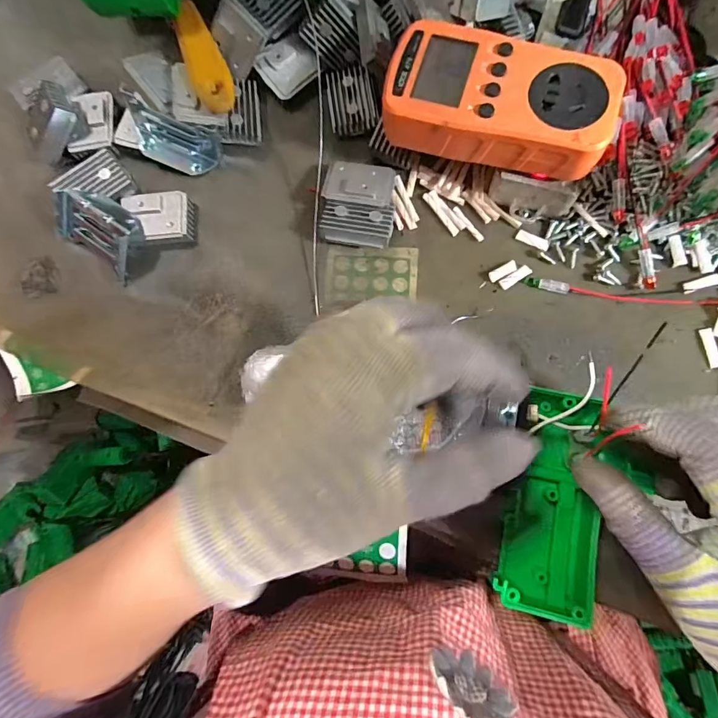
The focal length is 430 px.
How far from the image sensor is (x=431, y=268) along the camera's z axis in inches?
11.33

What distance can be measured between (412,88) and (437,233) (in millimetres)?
89

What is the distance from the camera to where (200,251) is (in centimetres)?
29.6

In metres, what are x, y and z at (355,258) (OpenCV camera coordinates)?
(-0.002, -0.069, 0.292)

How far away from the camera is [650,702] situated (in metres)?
0.32

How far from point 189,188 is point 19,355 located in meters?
0.16

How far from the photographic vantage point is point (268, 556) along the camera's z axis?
0.520 ft

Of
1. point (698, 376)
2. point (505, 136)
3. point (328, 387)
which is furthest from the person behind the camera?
point (698, 376)

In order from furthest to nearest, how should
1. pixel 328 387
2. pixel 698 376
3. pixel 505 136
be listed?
pixel 698 376
pixel 505 136
pixel 328 387

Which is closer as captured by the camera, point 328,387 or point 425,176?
point 328,387

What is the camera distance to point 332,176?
0.28 meters

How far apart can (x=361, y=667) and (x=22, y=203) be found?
375 millimetres

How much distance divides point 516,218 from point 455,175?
0.168ft

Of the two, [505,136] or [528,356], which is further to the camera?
[528,356]

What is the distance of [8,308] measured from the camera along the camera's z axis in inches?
11.61

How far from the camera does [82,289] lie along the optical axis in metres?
0.29

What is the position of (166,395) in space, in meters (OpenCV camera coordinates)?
(-0.123, 0.023, 0.282)

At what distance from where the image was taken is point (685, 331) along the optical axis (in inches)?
10.69

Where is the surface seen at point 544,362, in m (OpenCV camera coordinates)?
(0.119, 0.002, 0.270)

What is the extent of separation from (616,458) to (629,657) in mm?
206

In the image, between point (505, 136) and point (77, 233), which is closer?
point (505, 136)

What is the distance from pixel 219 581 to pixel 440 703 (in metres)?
0.10

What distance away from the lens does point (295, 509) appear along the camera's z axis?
150mm
